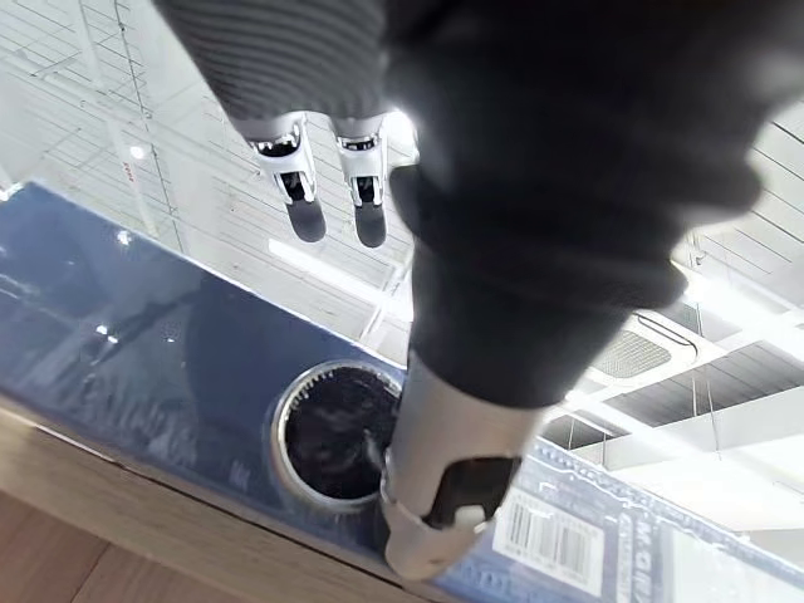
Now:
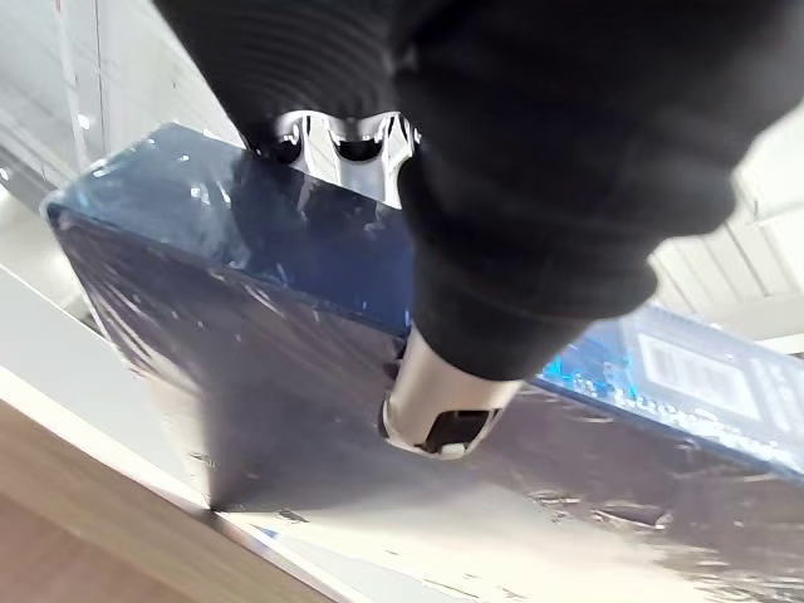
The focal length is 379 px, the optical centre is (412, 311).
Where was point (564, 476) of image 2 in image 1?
out of view
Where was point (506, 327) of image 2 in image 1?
on the gripper
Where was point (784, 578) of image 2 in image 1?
out of view
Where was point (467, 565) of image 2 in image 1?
out of view
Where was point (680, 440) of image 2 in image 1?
out of view
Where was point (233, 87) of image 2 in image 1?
on the gripper
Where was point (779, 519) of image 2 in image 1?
out of view
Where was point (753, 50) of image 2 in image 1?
on the gripper
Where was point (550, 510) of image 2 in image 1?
out of view
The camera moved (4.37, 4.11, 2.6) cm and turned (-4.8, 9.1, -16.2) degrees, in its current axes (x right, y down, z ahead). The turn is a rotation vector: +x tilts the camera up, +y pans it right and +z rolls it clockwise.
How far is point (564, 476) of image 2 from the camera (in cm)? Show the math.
Match in image 1: out of view, so can't triangulate
Estimated depth ≈ 12.1 cm
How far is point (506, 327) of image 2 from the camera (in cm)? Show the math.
Match in image 1: it moves with the camera, so can't triangulate
Estimated depth ≈ 6.4 cm
